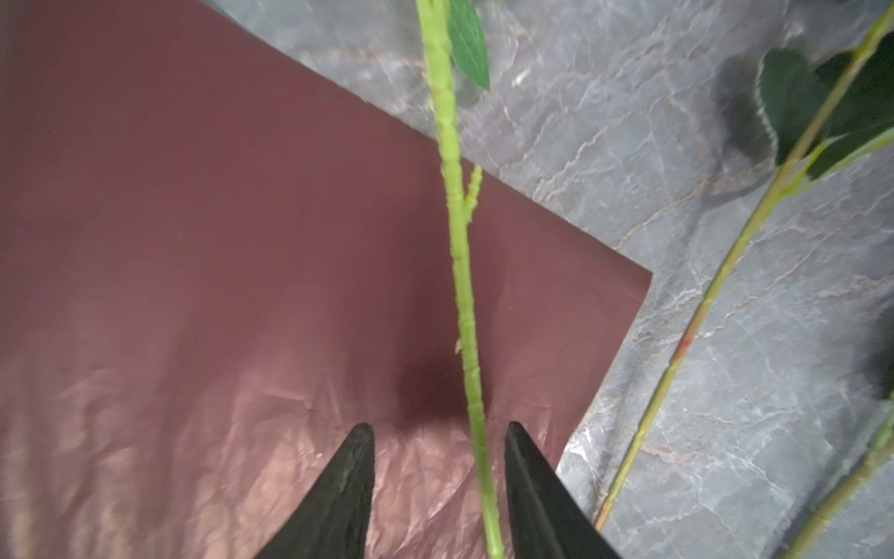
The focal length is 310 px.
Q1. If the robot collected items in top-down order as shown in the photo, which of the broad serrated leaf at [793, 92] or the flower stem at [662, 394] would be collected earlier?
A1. The broad serrated leaf

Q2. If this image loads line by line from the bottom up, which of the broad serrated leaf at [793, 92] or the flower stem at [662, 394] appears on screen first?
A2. The flower stem

